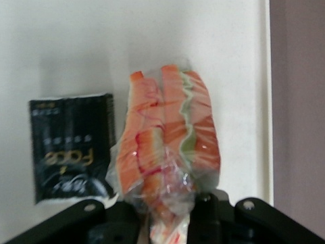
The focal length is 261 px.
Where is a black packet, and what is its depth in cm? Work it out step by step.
Location: (67, 157)
Edges: (70, 98), (77, 197)
Span in the image = √((77 - 70)² + (197 - 98)²) = 99 px
Real span ≈ 6.8 cm
Depth = focal length × real span / span in the image = 261 × 6.8 / 99 = 17.9 cm
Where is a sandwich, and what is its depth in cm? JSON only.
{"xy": [169, 140], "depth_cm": 12.0}
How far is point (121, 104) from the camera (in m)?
0.206
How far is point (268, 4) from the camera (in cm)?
21.4
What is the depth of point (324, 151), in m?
0.215
